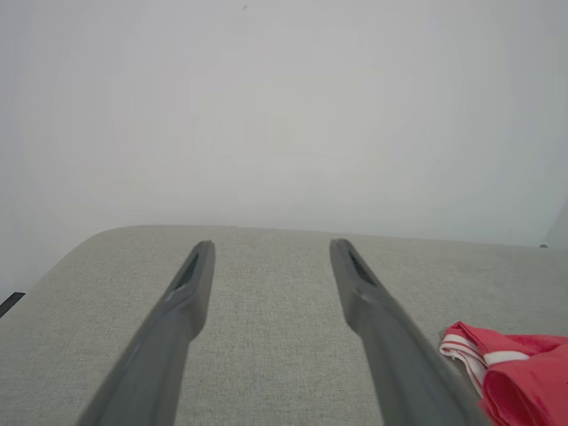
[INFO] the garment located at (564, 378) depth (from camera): 7.7 inches
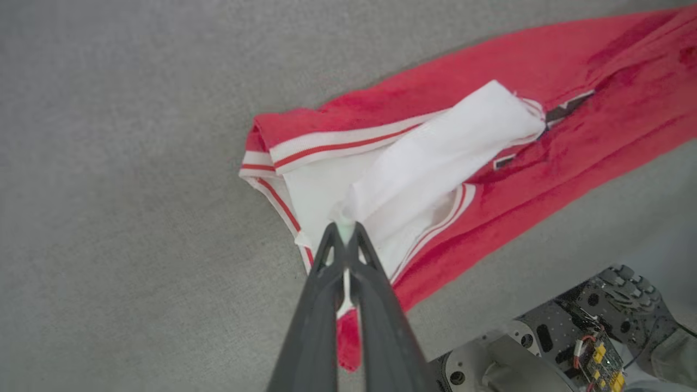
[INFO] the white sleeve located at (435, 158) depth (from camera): 7.4 inches
